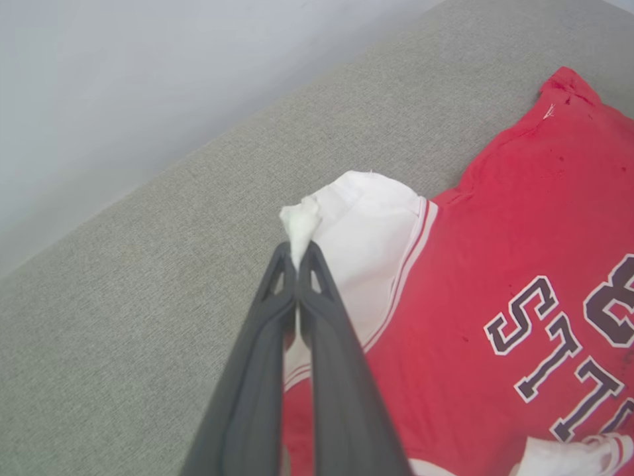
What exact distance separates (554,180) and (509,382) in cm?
18.2

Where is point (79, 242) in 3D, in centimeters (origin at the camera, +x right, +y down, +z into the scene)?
(-22.6, 0.5, 30.1)

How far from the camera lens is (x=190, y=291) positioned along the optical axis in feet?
0.852

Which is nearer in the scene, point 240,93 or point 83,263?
point 83,263

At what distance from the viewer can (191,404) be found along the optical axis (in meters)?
0.221

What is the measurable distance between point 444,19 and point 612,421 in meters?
0.473

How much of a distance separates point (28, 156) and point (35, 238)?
0.134 m

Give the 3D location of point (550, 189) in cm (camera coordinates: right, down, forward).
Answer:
(20.6, -4.3, 28.2)

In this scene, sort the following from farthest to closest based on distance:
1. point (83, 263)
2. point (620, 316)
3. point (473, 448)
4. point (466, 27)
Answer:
point (466, 27), point (83, 263), point (620, 316), point (473, 448)

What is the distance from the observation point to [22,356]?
0.247 m

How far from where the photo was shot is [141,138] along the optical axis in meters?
0.445

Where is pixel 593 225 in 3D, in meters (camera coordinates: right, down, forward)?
(0.233, -0.011, 0.268)

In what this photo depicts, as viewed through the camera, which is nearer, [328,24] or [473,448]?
[473,448]

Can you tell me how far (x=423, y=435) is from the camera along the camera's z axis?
0.208 meters

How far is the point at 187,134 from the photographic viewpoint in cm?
49.1

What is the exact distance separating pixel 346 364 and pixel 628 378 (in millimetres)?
273

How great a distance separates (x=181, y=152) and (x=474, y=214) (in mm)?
433

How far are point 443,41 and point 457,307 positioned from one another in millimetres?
344

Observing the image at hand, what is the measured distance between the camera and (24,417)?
0.224m

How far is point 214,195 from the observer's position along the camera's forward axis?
1.008 ft

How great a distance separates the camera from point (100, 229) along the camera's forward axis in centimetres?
30.5

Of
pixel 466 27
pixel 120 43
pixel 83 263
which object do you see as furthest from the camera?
pixel 466 27
